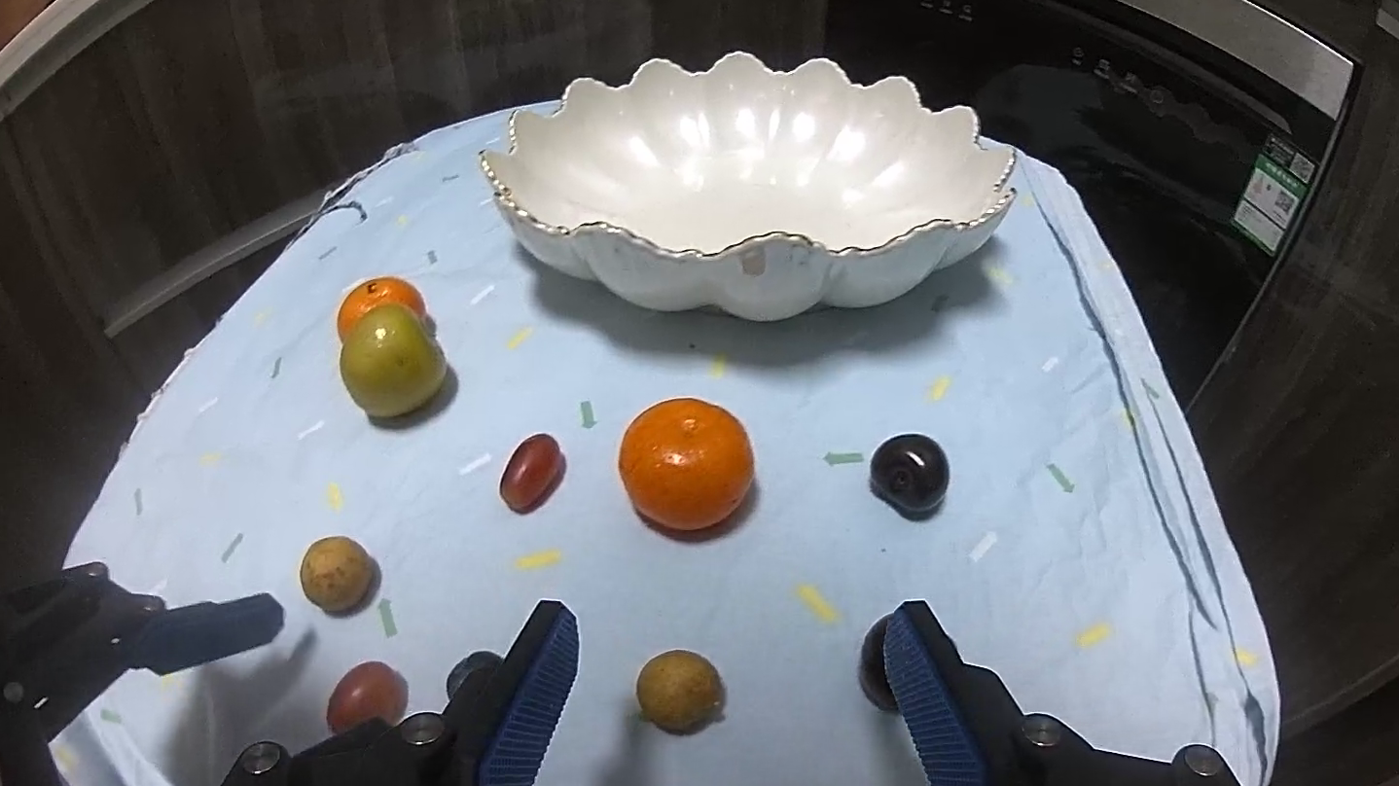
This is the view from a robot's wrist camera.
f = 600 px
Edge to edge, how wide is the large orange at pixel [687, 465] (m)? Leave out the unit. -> 0.044
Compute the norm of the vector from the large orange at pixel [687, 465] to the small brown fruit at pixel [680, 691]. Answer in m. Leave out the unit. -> 0.069
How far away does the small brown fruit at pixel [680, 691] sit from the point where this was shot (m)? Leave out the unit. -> 0.151
